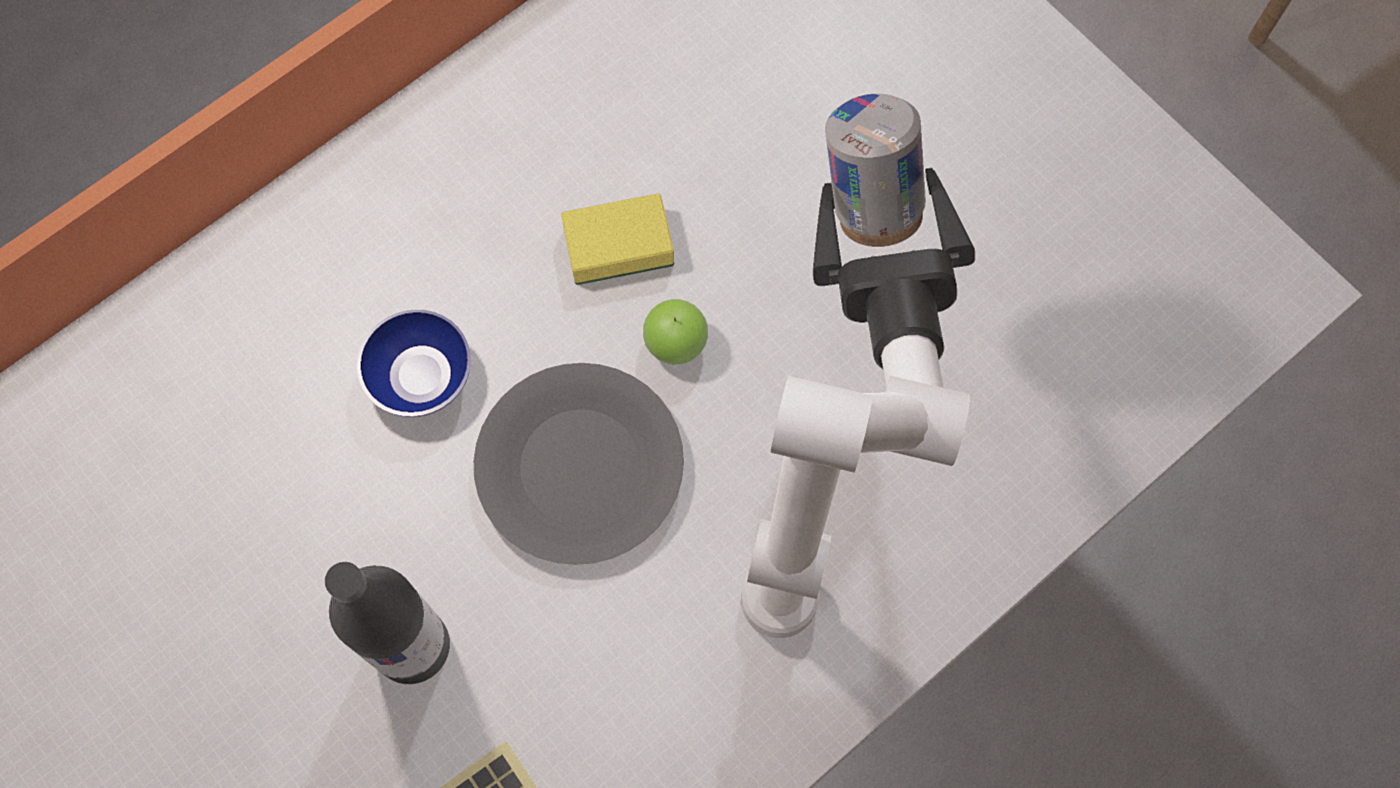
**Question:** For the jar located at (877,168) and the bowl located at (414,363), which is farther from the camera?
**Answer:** The bowl

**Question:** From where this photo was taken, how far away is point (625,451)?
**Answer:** 1.55 meters

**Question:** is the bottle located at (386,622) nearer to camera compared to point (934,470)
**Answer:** Yes

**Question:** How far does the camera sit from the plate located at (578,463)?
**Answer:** 1.55 meters

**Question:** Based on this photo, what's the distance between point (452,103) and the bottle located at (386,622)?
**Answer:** 0.65 meters

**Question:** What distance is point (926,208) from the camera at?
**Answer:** 1.65 meters

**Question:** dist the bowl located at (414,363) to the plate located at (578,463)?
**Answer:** 0.20 meters

